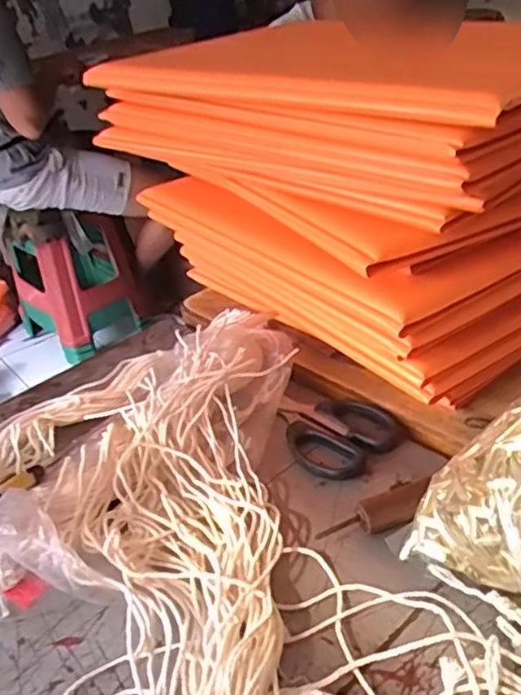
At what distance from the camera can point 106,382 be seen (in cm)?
53.7

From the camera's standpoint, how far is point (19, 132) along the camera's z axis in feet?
6.18

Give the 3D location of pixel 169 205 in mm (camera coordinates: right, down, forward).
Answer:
(-85, -135, 615)

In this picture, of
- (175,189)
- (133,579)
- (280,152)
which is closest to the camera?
(133,579)

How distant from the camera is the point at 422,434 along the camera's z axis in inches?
17.87

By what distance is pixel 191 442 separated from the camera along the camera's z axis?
17.63 inches

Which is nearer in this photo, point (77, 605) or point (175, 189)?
point (77, 605)

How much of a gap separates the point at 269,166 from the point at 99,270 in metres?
1.98

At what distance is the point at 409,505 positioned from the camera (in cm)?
38.4

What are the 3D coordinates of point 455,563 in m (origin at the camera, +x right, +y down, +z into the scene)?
(0.110, 0.122, 0.354)

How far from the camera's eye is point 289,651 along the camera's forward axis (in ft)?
1.10

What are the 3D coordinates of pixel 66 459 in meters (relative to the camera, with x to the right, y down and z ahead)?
(-0.127, 0.074, 0.434)

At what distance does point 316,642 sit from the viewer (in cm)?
33.6

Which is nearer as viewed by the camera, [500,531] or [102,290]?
[500,531]

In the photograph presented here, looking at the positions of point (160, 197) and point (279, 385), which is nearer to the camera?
point (279, 385)

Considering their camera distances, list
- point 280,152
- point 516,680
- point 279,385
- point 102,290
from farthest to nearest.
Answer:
point 102,290, point 279,385, point 280,152, point 516,680

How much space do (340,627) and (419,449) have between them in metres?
0.15

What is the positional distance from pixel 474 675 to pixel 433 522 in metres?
0.08

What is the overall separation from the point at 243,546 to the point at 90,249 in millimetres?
1936

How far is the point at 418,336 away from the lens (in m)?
0.37

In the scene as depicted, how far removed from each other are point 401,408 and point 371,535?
117 millimetres

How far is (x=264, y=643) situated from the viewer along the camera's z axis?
1.040ft

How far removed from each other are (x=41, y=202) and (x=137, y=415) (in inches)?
65.69
